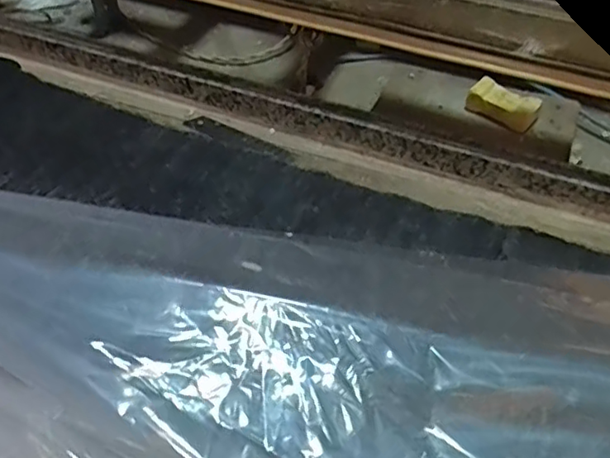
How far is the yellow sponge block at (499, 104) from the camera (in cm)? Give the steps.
Endpoints: (468, 90), (537, 119)
Actual size ~ 5.5 cm
Size in the image = sqrt((537 - 468)**2 + (119 - 90)**2) = 75 px
Focal length ~ 580 px
Distance from the camera = focal length * actual size / size in the image = 580 * 5.5 / 75 = 42.5 cm
